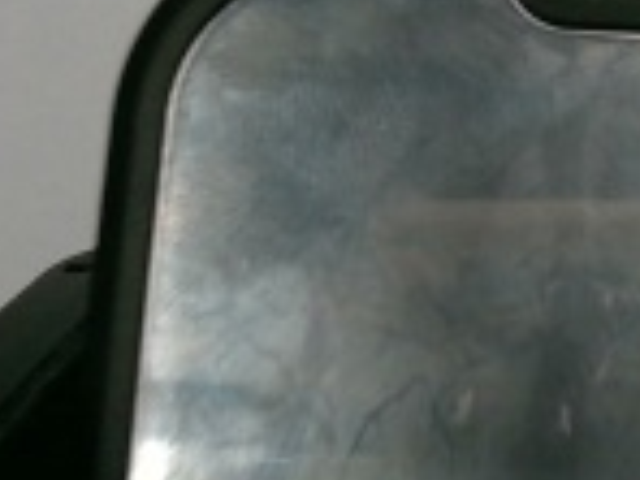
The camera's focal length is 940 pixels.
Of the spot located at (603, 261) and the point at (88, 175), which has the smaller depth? The spot located at (603, 261).
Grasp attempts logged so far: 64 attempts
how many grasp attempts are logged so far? 64 attempts
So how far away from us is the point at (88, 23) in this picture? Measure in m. 0.166 m.
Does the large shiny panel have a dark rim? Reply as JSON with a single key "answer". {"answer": "yes"}
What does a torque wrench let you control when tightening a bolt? The tightening torque
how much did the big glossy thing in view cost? Can't tell its price from the photo.
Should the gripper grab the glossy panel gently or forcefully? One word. Gently
